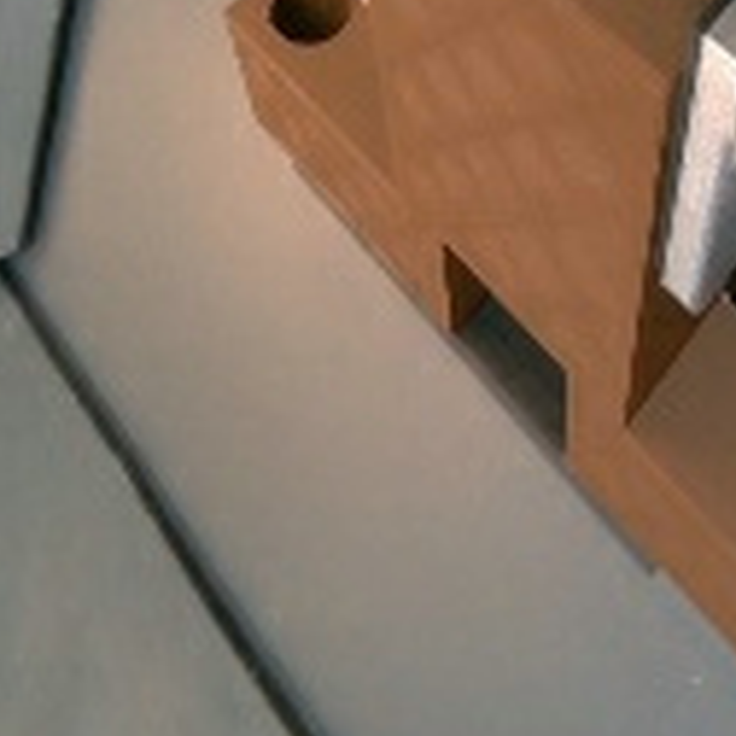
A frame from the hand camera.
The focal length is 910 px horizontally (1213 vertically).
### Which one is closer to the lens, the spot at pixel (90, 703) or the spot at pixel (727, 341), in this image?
The spot at pixel (727, 341)

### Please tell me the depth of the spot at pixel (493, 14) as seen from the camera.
12.2 cm

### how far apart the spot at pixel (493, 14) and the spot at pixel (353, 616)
20.7 cm

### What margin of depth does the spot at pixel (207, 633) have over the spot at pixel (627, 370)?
19.6 cm

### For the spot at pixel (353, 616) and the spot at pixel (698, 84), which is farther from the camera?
The spot at pixel (353, 616)

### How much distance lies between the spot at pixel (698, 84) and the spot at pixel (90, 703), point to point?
29.5 cm

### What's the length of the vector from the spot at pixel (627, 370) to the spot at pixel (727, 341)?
3.4 cm

